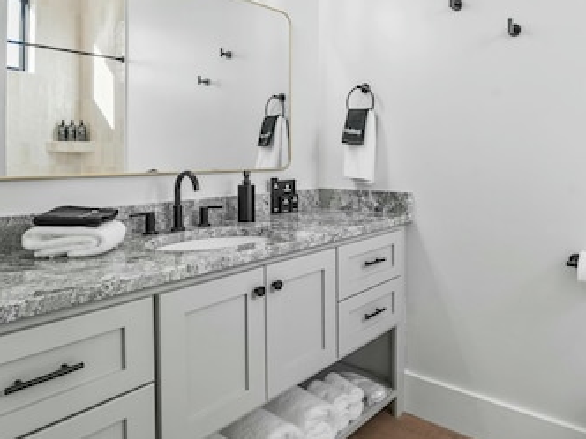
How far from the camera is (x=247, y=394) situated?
1498mm

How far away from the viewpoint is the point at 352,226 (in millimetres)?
1824

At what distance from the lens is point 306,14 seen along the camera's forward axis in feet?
7.61

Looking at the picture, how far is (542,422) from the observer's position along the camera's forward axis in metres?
1.76

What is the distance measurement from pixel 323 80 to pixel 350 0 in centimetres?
42

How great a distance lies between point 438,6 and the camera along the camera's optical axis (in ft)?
6.11

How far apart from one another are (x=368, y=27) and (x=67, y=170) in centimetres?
140

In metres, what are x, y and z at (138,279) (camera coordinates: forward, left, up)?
(1.20, 0.34, -0.13)

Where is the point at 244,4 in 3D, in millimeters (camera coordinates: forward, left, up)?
(2053, 208, 968)

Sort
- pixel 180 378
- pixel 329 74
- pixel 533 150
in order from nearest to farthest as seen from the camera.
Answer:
pixel 180 378, pixel 533 150, pixel 329 74

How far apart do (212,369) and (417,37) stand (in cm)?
154

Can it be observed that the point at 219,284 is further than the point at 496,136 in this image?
No

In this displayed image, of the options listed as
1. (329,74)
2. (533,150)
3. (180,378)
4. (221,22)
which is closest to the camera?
(180,378)

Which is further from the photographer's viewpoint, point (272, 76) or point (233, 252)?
point (272, 76)

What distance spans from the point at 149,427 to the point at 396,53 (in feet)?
5.50

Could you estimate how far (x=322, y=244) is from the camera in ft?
5.52

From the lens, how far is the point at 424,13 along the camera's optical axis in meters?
1.91

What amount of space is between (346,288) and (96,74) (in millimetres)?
1152

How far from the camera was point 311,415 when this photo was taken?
1.83 m

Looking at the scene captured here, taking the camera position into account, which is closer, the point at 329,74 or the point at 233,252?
the point at 233,252

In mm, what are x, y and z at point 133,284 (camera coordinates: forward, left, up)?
(1193, 351, -139)

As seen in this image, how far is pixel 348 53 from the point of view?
2.24 m

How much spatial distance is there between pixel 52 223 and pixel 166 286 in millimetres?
429
